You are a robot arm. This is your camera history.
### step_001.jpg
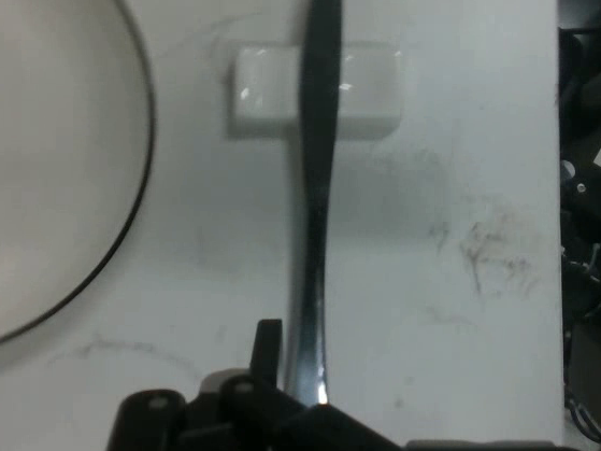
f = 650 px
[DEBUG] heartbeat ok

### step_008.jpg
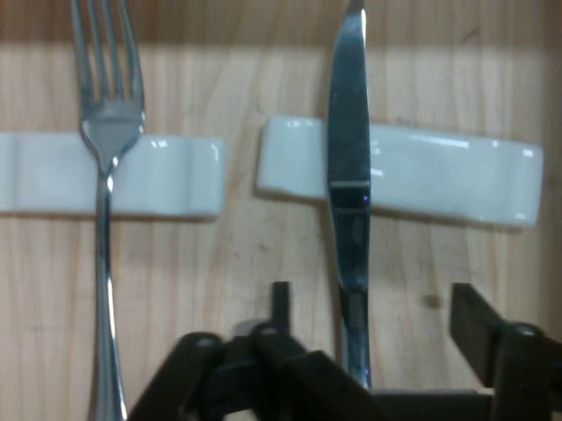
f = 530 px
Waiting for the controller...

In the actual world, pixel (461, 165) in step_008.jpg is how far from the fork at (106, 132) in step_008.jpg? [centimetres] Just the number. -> 15.2
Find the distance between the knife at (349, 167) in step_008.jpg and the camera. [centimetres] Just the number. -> 22.3
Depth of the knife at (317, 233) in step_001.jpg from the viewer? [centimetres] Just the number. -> 27.7
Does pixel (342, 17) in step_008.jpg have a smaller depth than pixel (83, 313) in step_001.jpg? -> yes
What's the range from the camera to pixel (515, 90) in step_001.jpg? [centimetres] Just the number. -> 28.5
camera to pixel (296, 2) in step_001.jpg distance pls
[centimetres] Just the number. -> 28.7
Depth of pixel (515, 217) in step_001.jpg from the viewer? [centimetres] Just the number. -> 28.0
